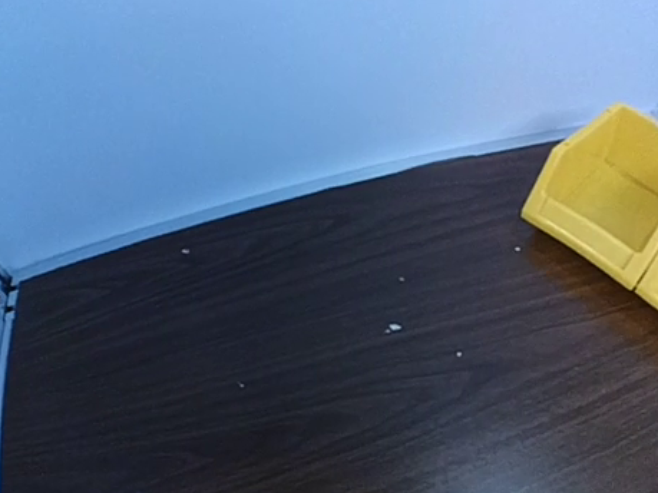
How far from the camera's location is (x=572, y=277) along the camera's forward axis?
0.387m

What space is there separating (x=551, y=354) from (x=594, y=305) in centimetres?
6.7

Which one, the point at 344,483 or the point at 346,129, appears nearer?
the point at 344,483

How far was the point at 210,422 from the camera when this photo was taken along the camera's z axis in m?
0.337

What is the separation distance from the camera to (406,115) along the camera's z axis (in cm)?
48.7

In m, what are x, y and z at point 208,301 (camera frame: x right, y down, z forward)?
(-0.105, 0.047, 0.412)

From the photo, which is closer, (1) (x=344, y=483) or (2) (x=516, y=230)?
(1) (x=344, y=483)

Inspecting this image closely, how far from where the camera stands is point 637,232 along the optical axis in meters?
0.409

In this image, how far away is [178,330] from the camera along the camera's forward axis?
1.299 feet

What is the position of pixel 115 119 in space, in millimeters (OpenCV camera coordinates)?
(-195, -118, 405)

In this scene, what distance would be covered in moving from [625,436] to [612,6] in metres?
0.443

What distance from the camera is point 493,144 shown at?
0.518 m

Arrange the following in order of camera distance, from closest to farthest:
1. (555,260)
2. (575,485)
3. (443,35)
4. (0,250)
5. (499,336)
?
(575,485)
(499,336)
(555,260)
(443,35)
(0,250)

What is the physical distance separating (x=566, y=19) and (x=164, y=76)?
407 mm

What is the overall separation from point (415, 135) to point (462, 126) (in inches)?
2.23

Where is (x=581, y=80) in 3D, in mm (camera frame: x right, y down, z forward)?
(294, -201, 497)

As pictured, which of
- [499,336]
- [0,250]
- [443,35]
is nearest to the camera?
[499,336]

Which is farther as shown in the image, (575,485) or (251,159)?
(251,159)

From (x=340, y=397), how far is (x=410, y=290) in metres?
0.111

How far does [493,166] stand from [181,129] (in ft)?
1.047

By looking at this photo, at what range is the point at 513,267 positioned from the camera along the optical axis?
401mm

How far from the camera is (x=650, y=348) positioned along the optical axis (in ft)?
1.084

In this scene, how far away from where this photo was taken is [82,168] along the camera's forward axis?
0.428 meters
